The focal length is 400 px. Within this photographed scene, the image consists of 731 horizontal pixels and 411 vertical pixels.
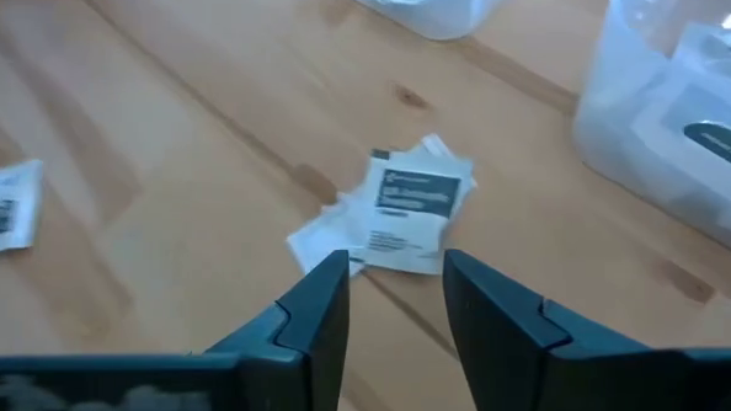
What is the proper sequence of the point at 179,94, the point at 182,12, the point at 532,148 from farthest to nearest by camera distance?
1. the point at 182,12
2. the point at 179,94
3. the point at 532,148

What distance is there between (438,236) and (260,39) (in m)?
0.16

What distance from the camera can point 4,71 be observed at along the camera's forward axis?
28.5 cm

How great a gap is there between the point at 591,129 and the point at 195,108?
0.21 m

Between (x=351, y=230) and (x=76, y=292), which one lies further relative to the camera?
(x=76, y=292)

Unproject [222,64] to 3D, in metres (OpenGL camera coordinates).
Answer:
(-0.087, 0.086, -0.244)

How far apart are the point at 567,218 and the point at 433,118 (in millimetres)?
79

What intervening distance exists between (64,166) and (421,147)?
0.22m

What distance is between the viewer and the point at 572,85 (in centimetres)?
19.3

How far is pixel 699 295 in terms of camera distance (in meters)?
0.15

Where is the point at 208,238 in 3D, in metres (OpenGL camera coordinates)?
(-0.081, -0.017, -0.208)

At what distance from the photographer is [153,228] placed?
217mm

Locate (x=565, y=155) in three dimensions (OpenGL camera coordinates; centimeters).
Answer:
(9.2, 2.3, -18.3)

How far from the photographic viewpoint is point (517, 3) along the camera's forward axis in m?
0.21

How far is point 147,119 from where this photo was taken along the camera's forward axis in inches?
9.55

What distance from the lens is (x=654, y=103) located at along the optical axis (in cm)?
15.4

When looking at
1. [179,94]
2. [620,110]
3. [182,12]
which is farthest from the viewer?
[182,12]

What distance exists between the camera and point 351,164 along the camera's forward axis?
0.20m

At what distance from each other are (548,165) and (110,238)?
231 mm

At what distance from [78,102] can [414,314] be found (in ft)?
0.83

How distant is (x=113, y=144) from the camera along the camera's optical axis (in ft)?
0.79

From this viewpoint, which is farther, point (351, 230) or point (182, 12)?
point (182, 12)

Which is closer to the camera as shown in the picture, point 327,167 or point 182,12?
point 327,167
